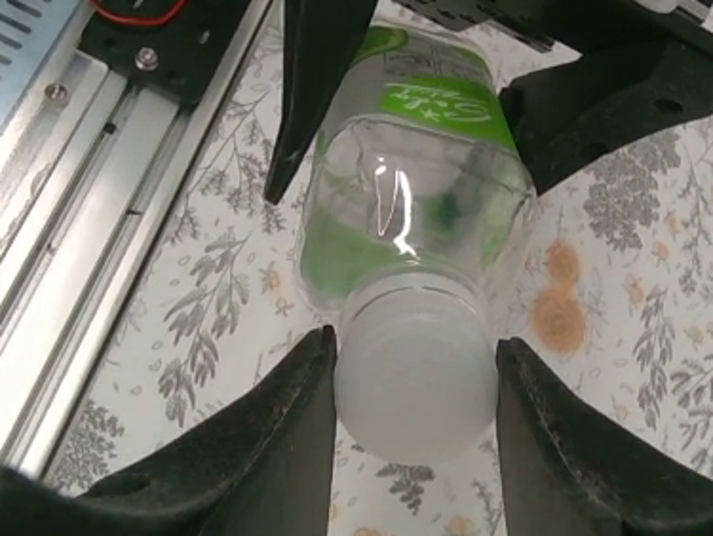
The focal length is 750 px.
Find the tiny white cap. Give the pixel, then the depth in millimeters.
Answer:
(417, 398), 140 millimeters

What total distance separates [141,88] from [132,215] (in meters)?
0.077

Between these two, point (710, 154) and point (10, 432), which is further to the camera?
point (710, 154)

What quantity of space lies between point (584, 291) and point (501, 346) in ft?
1.311

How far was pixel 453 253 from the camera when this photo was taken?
17.7 centimetres

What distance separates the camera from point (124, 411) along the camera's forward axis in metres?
0.385

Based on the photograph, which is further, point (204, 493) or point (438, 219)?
point (438, 219)

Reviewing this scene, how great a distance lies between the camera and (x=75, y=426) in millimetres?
375

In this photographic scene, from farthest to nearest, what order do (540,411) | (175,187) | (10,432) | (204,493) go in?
(175,187)
(10,432)
(540,411)
(204,493)

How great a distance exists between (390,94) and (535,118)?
51mm

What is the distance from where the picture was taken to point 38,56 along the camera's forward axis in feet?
1.355

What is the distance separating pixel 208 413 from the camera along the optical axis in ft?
1.313

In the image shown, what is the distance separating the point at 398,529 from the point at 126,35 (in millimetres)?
315

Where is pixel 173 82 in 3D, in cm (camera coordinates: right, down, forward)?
(-10.2, -10.5, 43.2)

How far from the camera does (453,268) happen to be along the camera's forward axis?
163 mm

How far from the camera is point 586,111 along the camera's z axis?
196mm

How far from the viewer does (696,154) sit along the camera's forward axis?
600 millimetres

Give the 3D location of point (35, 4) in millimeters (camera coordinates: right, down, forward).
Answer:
(-173, -143, 419)
